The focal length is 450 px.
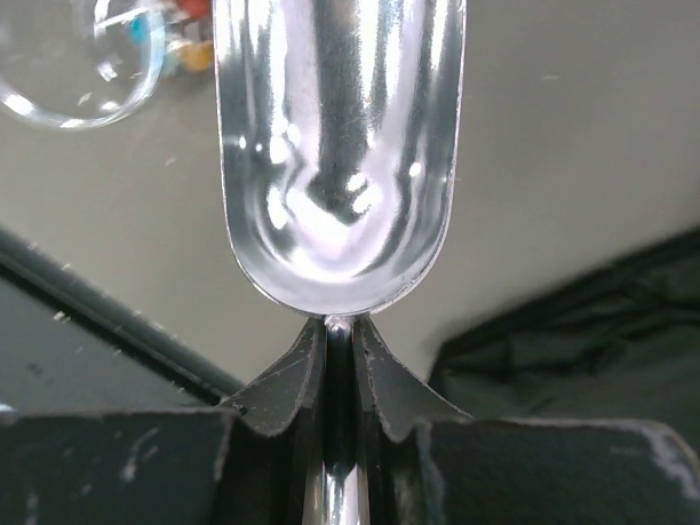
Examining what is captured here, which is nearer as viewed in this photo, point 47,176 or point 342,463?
point 342,463

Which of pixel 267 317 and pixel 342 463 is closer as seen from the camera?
pixel 342 463

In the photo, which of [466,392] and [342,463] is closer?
[342,463]

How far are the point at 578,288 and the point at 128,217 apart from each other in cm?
33.1

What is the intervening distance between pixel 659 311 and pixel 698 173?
0.325 feet

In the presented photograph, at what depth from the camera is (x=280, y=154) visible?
12.3cm

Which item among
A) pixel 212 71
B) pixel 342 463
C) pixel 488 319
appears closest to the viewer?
pixel 342 463

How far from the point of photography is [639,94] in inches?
11.00

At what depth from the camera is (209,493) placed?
3.0cm

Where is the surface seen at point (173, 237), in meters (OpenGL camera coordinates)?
(-0.128, 0.018, -0.324)

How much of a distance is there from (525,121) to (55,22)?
0.958 ft

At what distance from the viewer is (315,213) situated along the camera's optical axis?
12.4cm

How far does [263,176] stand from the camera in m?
0.12

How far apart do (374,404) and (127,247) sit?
0.30m

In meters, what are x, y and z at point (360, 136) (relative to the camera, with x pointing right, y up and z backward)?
(0.003, 0.034, -0.123)

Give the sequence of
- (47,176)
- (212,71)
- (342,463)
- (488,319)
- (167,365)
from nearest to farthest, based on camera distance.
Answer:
(342,463), (212,71), (47,176), (488,319), (167,365)

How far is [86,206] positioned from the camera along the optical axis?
31.3cm

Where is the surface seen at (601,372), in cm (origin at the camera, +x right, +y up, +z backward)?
(18.1, -7.9, -31.8)

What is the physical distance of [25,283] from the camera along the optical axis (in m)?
0.34

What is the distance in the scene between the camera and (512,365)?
1.055 ft

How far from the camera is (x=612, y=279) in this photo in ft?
1.06

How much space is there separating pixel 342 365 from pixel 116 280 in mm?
298

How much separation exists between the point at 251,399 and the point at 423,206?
0.248 feet
